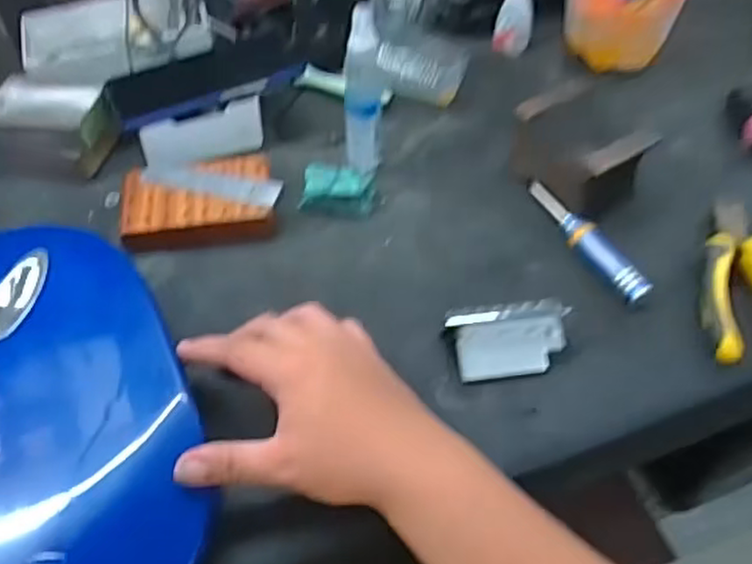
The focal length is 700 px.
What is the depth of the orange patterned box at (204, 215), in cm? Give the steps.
Endpoints: (118, 233), (275, 213)
Physical size ≈ 13.1 cm
Apparent size = √((275 − 118)² + (233 − 213)²) = 158 px
Depth = focal length × physical size / apparent size = 700 × 13.1 / 158 = 58.0 cm
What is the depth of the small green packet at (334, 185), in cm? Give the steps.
Endpoints: (303, 186), (377, 192)
Physical size ≈ 6.1 cm
Apparent size = √((377 − 303)² + (192 − 186)²) = 74 px
Depth = focal length × physical size / apparent size = 700 × 6.1 / 74 = 57.7 cm
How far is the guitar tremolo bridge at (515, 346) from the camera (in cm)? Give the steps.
Endpoints: (443, 328), (570, 311)
Physical size ≈ 8.7 cm
Apparent size = √((570 − 443)² + (328 − 311)²) = 128 px
Depth = focal length × physical size / apparent size = 700 × 8.7 / 128 = 47.6 cm
